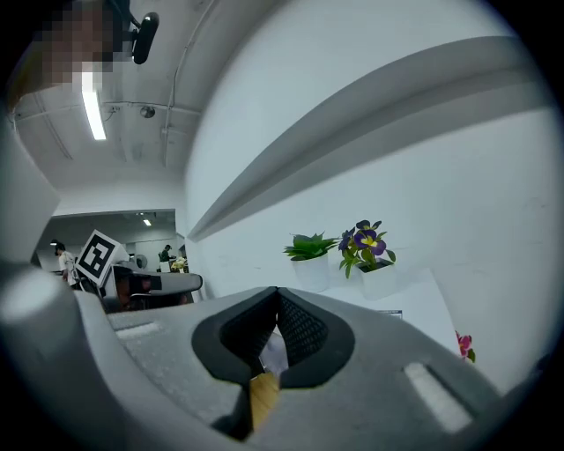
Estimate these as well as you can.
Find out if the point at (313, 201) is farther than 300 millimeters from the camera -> yes
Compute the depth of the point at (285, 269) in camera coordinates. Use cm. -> 65.4 centimeters
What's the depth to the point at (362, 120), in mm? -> 330 millimeters
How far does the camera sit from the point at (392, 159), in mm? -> 297 millimeters
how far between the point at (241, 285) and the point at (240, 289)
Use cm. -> 5.3 centimeters
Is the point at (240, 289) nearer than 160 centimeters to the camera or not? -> yes
